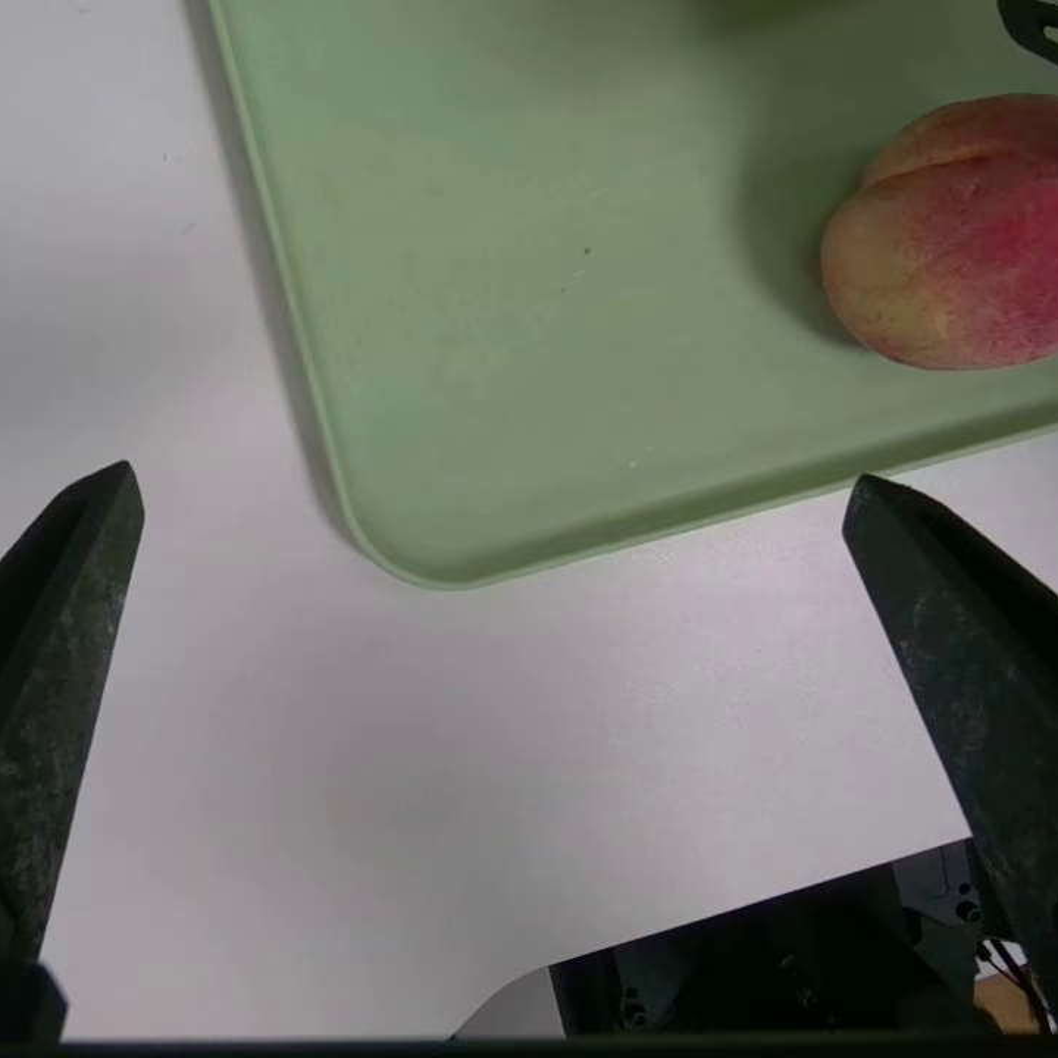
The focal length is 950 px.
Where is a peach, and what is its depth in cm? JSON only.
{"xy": [991, 229], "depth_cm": 22.1}
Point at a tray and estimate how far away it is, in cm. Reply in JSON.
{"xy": [554, 171], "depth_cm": 27.3}
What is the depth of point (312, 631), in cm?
29.2
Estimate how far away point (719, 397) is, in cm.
29.1
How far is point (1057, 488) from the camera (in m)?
0.31
